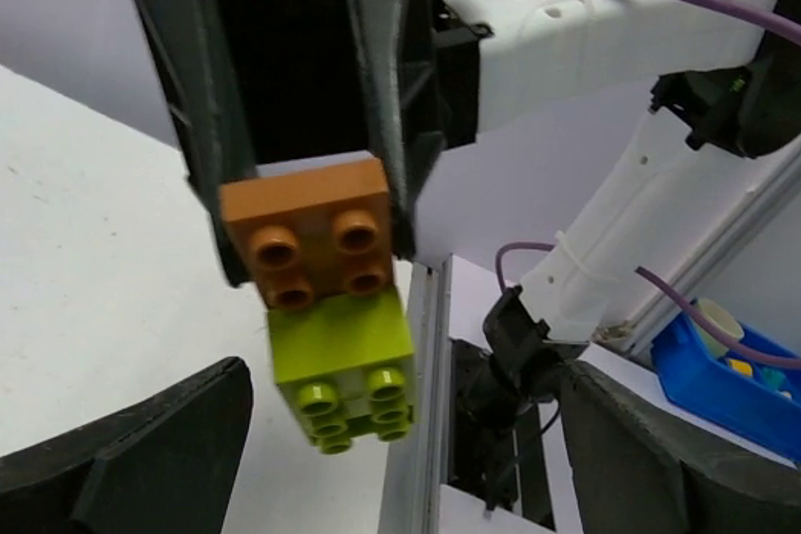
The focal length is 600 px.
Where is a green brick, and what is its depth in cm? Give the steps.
Position in the image: (341, 351)
Endpoints: (278, 387), (412, 358)
Size in pixels = sqrt((412 - 278)^2 + (387 - 358)^2) = 137 px
Real size ≈ 2.9 cm
Distance from the camera = focal length * real size / size in pixels = 600 * 2.9 / 137 = 12.7 cm
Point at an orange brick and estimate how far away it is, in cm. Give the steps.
Position in the image: (308, 230)
Endpoints: (237, 250), (388, 224)
Size in pixels = sqrt((388 - 237)^2 + (250 - 224)^2) = 153 px
Real size ≈ 3.0 cm
Distance from the camera = focal length * real size / size in pixels = 600 * 3.0 / 153 = 11.8 cm
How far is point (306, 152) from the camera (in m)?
0.196
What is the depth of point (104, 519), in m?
0.083
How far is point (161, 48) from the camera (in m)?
0.136
